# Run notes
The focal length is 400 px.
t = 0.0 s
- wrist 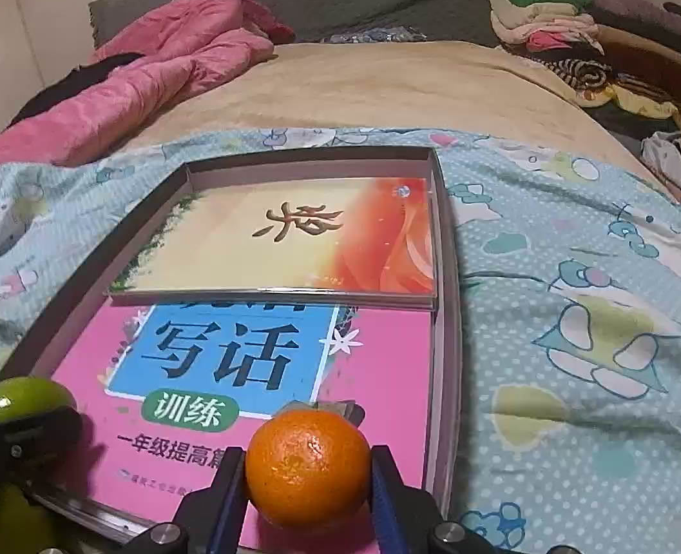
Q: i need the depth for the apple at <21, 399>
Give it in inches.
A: 4.9 inches.
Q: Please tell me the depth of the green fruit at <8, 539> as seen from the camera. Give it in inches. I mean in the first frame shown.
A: 3.0 inches.
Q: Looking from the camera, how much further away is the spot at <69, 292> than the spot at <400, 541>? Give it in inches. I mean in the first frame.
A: 5.7 inches.
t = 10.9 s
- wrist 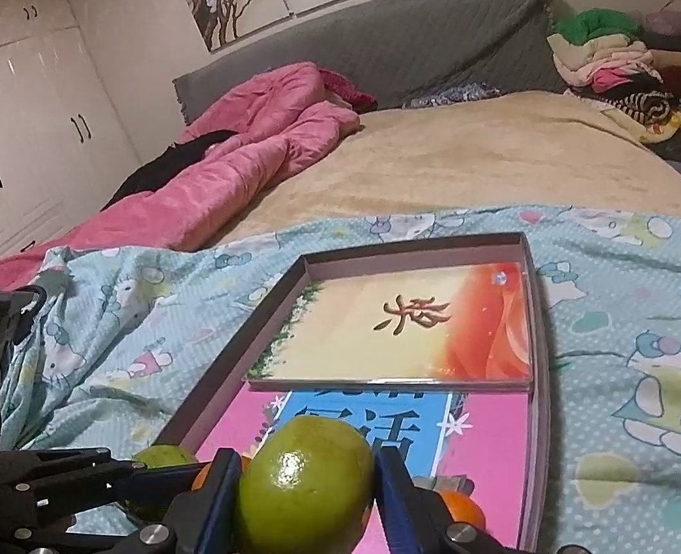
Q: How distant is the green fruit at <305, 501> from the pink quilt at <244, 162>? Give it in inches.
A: 34.0 inches.
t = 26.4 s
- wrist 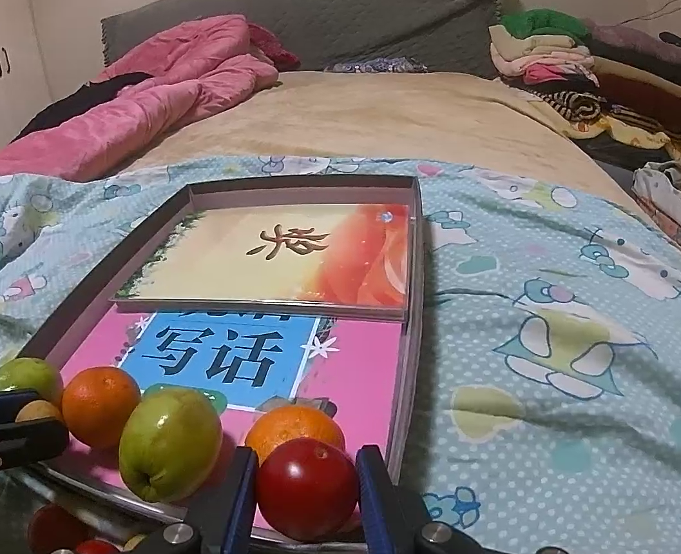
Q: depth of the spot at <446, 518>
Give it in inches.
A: 5.1 inches.
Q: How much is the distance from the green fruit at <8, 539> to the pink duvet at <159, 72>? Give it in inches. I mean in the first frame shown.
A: 35.7 inches.
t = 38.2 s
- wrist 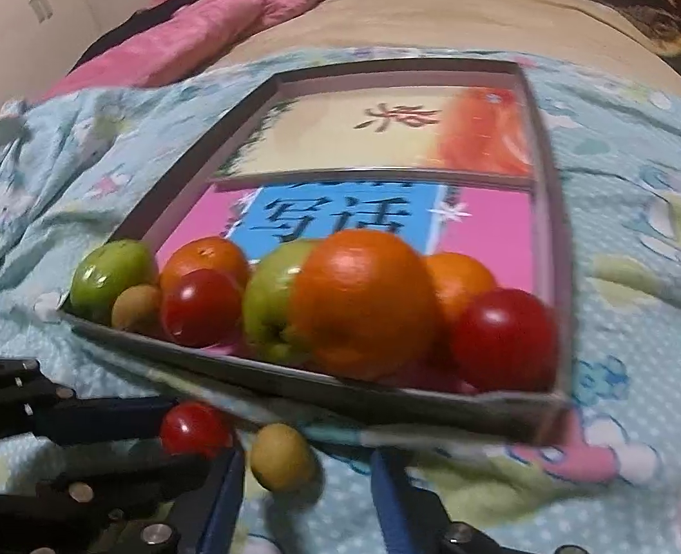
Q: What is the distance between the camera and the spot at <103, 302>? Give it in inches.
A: 6.4 inches.
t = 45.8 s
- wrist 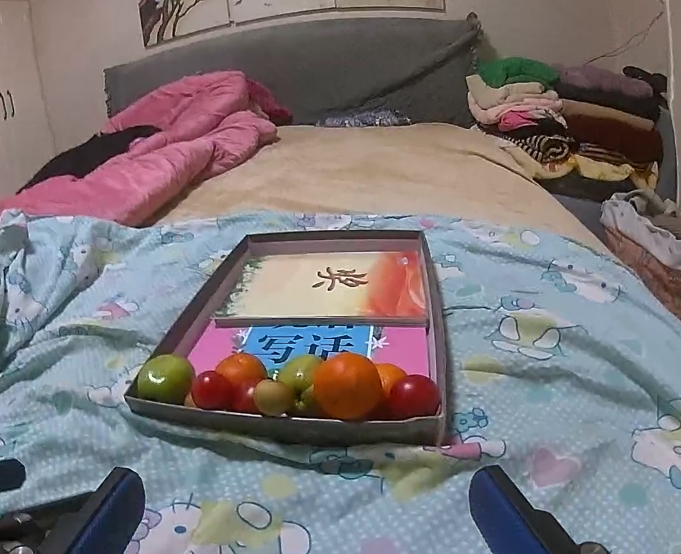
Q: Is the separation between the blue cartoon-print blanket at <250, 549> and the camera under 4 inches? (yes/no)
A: No.
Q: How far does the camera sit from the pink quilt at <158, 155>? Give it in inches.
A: 34.5 inches.
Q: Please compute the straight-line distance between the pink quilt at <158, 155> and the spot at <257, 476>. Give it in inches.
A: 34.4 inches.
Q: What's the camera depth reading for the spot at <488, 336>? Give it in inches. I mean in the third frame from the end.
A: 8.1 inches.
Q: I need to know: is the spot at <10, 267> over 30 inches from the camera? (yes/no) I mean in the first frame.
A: No.
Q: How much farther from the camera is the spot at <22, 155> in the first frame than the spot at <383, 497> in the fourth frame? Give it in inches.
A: 13.2 inches.
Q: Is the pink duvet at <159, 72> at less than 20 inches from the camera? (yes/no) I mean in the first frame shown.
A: No.
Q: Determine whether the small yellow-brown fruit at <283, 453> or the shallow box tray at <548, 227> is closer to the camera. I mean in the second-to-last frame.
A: The small yellow-brown fruit.
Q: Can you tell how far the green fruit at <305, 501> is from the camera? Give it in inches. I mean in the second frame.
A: 3.3 inches.
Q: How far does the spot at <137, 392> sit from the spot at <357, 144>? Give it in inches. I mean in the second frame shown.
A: 39.8 inches.
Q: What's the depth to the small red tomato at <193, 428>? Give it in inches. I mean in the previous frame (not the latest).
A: 4.9 inches.
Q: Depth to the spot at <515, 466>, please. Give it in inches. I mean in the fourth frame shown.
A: 3.8 inches.
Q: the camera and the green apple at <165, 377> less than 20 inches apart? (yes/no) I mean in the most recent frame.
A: Yes.
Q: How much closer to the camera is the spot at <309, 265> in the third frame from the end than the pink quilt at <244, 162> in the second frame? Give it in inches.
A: 23.6 inches.
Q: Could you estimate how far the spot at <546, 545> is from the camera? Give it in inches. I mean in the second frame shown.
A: 5.0 inches.
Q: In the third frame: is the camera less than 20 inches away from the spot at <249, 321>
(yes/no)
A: Yes.
